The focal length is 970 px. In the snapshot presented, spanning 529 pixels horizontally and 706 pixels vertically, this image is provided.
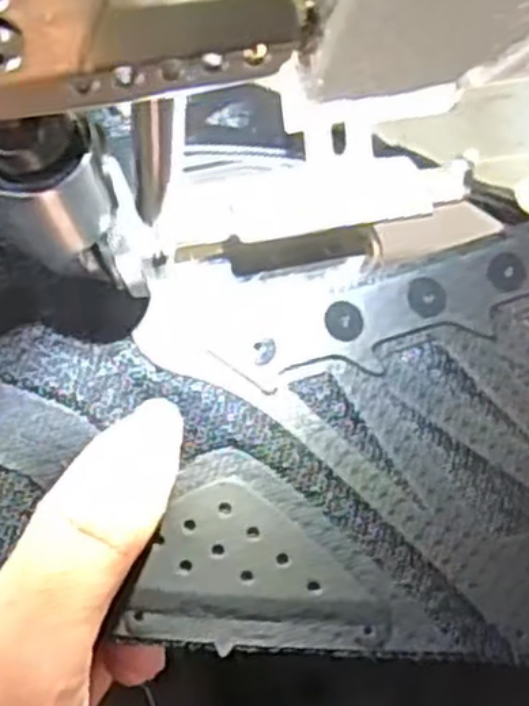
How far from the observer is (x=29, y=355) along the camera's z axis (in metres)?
0.19

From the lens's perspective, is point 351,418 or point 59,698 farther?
point 351,418

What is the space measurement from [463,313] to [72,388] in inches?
3.29

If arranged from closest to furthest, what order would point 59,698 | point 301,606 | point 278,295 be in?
point 59,698
point 301,606
point 278,295

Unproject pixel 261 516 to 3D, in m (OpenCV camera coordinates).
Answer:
(-0.001, 0.032, 0.185)

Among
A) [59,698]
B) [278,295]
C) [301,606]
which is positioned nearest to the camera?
[59,698]

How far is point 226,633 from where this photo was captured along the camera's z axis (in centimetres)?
17.6

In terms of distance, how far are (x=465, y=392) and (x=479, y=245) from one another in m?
0.03

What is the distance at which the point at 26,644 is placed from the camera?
0.510 feet

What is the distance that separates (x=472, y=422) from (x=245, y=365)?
1.95 inches

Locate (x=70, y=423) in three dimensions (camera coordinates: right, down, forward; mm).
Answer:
(-38, 14, 186)

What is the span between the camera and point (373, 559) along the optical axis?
18.6 centimetres

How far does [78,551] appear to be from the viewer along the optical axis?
0.535 ft

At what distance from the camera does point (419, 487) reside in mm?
195

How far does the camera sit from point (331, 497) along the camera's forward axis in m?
0.19

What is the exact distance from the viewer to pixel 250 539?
0.18m

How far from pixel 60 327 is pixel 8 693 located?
0.07 metres

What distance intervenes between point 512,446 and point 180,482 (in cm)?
7.0

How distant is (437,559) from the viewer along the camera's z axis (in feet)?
0.62

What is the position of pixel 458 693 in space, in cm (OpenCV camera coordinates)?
(5.4, 9.5, 26.5)

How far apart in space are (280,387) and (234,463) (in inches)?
0.73

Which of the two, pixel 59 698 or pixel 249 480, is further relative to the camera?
pixel 249 480

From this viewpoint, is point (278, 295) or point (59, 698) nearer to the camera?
point (59, 698)
